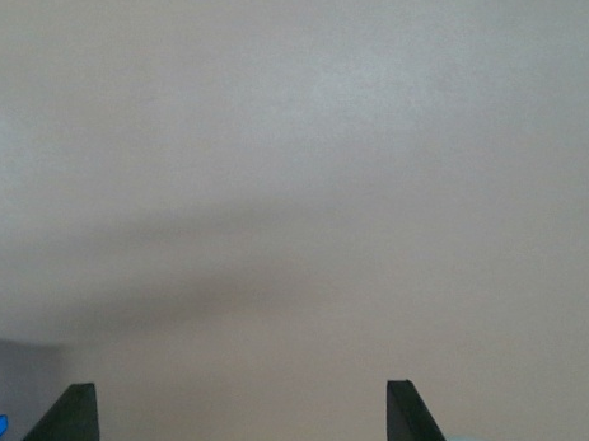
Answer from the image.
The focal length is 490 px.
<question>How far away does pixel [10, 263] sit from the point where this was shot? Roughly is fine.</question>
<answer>25 in</answer>
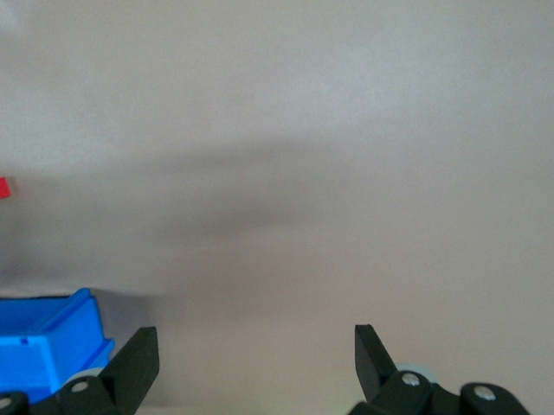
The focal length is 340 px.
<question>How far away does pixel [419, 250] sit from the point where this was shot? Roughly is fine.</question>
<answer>23 in</answer>
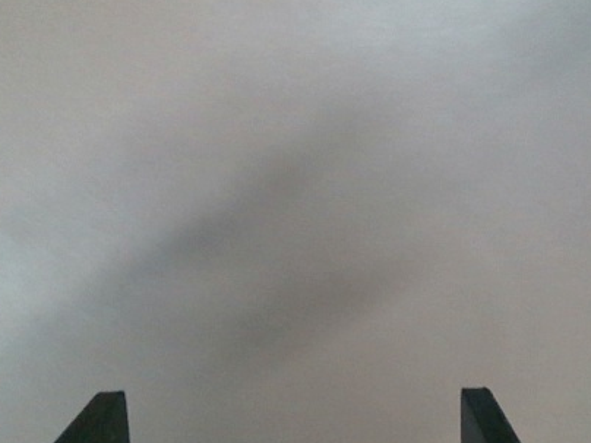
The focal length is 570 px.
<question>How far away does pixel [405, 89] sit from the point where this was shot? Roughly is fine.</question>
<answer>13 in</answer>
